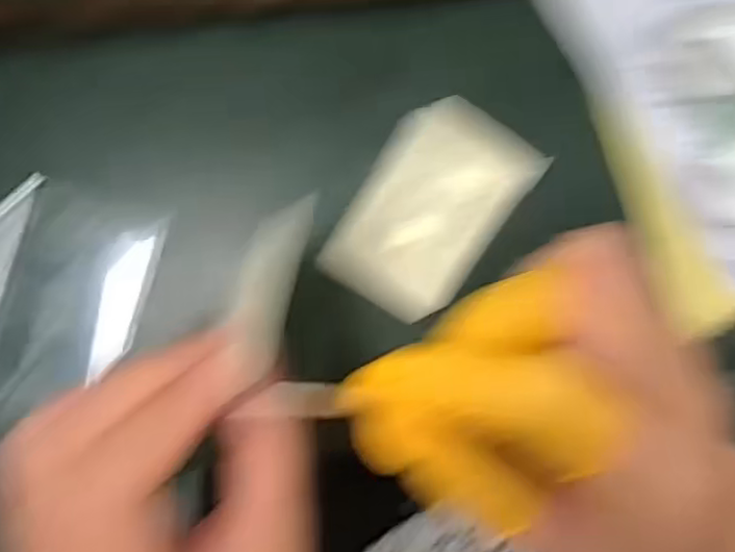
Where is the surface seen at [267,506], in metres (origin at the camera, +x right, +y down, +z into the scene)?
(-0.027, 0.065, 0.211)

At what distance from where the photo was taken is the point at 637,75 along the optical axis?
0.298 meters

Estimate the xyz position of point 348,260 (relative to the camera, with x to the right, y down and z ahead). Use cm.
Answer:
(-0.6, -0.8, 30.0)

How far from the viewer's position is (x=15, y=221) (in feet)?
1.003

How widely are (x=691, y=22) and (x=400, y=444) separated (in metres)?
0.244

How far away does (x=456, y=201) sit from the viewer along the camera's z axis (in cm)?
30.5

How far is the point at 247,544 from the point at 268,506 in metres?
0.011

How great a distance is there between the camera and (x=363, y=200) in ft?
1.007

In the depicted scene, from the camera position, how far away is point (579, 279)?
165 millimetres

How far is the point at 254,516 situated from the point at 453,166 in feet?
0.556

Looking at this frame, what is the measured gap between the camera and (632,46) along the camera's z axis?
298mm

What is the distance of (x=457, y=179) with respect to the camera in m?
0.305

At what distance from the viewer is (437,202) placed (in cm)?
30.6

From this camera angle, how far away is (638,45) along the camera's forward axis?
11.71 inches

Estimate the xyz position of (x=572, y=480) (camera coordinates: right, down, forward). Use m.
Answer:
(0.049, 0.047, 0.161)

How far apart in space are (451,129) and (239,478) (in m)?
0.176
